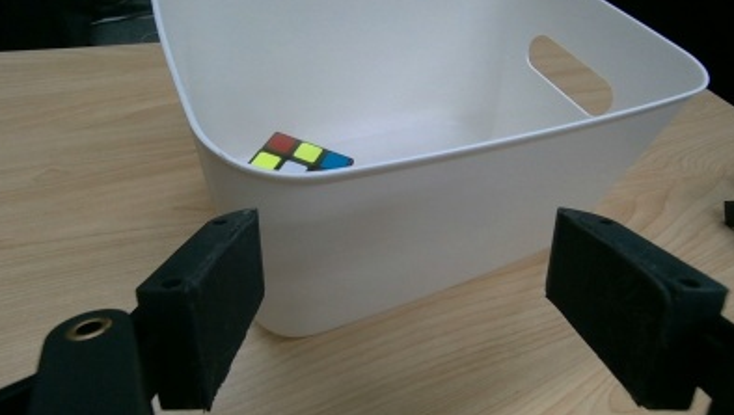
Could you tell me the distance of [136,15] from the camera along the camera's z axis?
66.16 inches

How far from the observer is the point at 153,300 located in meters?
0.066

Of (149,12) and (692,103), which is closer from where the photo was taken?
(692,103)

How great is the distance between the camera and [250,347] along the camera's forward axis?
235 mm

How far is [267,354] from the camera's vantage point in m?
0.233

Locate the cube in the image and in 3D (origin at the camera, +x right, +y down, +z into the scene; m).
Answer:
(302, 153), at (-0.040, -0.034, 0.253)

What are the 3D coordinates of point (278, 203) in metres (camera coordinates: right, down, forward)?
(-0.029, -0.001, 0.132)

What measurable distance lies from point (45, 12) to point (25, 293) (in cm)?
132.1

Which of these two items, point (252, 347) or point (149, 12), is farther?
point (149, 12)

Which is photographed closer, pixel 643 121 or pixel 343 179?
pixel 343 179

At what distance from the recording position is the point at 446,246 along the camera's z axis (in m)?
0.206

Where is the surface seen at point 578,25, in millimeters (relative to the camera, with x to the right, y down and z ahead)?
(144, -125, 276)

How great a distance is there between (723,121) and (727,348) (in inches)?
22.55

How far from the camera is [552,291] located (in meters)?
0.102

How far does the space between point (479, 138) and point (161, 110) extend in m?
0.290

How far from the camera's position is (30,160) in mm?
301

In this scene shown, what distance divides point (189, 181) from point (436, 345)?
0.711 ft

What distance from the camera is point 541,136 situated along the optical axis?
6.15 inches
